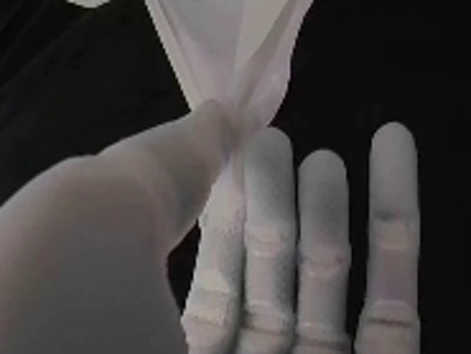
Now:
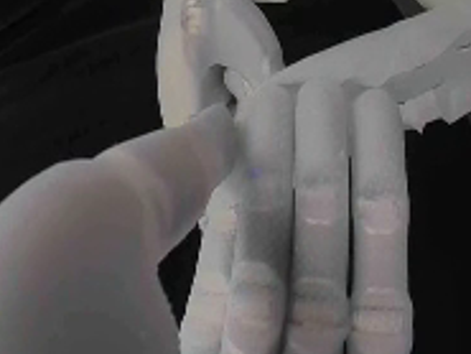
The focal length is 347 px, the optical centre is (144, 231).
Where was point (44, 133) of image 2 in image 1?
[36, 150]
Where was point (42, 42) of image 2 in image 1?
[21, 55]
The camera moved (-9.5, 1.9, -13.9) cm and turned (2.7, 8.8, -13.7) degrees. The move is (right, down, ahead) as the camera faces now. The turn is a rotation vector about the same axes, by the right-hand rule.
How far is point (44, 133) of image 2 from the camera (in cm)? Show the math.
In image 1: (36, 150)
Lens distortion: too large to triangulate
Depth ≈ 108.1 cm
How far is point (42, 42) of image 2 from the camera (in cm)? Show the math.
In image 1: (21, 55)
Lens distortion: too large to triangulate
Depth ≈ 127.5 cm
